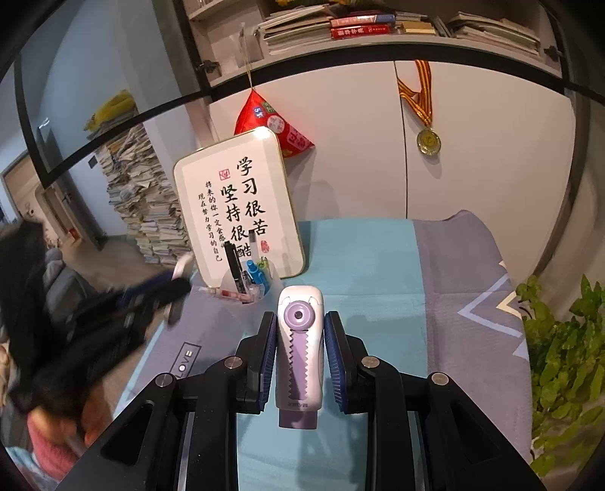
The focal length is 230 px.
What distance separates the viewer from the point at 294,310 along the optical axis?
0.12m

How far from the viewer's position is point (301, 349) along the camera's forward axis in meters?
0.11

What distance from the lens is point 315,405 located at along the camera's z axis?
10.0cm

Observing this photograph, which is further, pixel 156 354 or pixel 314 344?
pixel 156 354

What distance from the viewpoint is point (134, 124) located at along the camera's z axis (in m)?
0.36

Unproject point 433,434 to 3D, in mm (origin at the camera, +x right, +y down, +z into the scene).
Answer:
(38, 51, 44)

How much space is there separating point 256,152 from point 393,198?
414 millimetres

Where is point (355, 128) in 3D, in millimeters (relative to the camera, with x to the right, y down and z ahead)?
(133, -313, 488)

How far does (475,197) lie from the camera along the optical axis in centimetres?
48.2

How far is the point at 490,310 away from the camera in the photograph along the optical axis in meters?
0.24

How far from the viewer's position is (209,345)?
319 millimetres

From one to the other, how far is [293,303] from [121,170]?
4.464 ft

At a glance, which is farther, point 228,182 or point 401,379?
point 228,182

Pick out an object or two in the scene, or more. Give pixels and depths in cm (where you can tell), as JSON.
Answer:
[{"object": "frosted pen cup", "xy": [252, 289], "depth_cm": 22.8}, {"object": "green plant", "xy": [563, 363]}]

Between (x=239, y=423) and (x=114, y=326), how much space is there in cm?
20.3

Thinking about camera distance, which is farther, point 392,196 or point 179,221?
point 179,221

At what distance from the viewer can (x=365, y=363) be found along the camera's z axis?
0.248 ft

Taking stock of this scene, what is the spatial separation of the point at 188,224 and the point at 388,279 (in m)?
0.34
